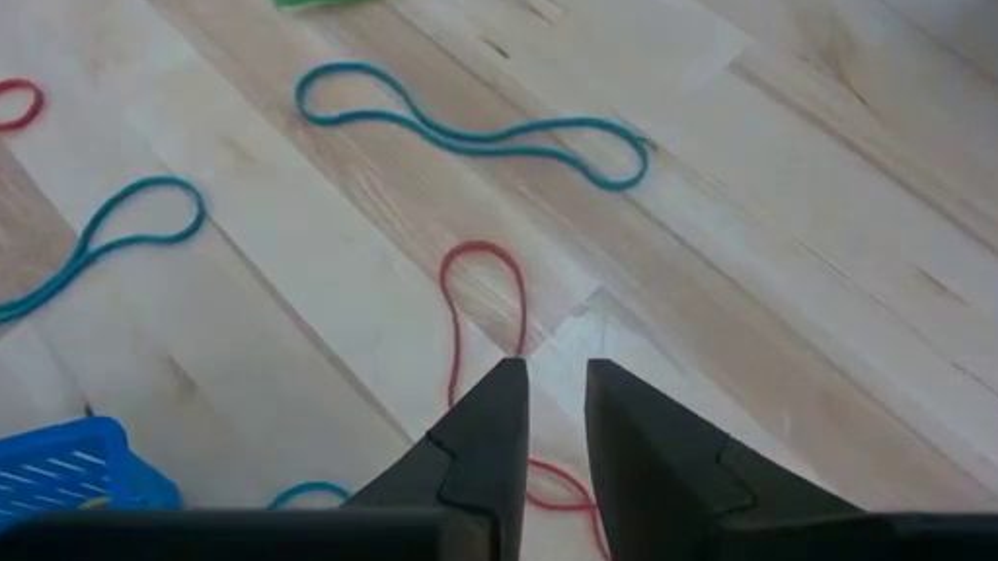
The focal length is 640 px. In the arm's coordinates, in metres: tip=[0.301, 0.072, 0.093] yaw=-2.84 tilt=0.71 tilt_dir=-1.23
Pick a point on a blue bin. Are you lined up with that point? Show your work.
Blue bin: pixel (30, 474)
Going straight down, the gripper lands at: (541, 442)
Error right in the image ≈ -0.145 m
Error up in the image ≈ -0.012 m
Image right, in the arm's axes = (cos(yaw), sin(yaw)) = (cos(-2.84), sin(-2.84)) = (-0.955, -0.297)
Image up, in the arm's axes = (-sin(yaw), cos(yaw)) = (0.297, -0.955)
Move = error right × image right + error up × image up = -0.145 × (-0.955, -0.297) + (-0.012) × (0.297, -0.955) = (0.135, 0.055) m
New position = tip + move = (0.301, 0.072) + (0.135, 0.055) = (0.436, 0.127) m
Length of the move = √(0.135² + 0.055²) = 0.146 m
Lined up (within 0.02 m)? 0.146 ≥ 0.02, so no
